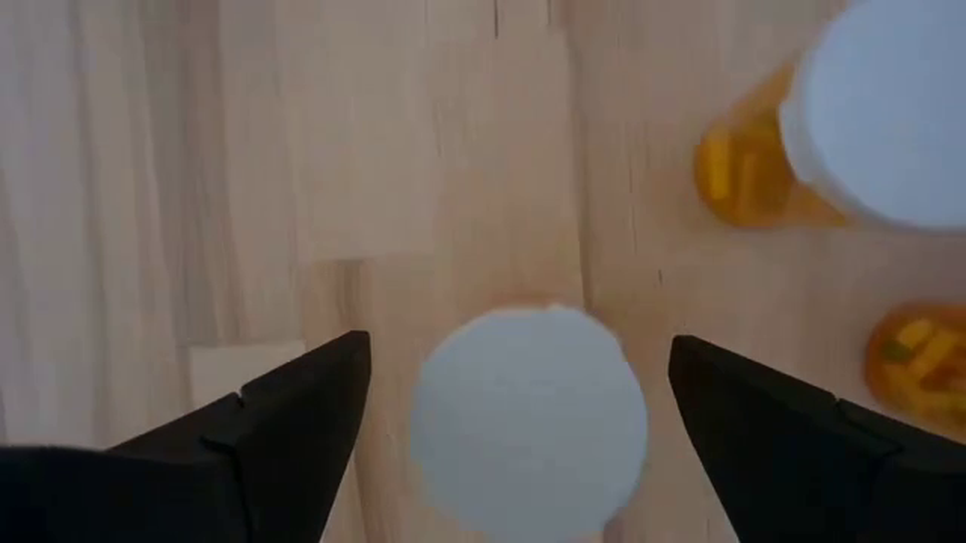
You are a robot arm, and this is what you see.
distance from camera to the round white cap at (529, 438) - 89 millimetres
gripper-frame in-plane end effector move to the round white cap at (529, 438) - Left: 2 millimetres, down: 3 millimetres
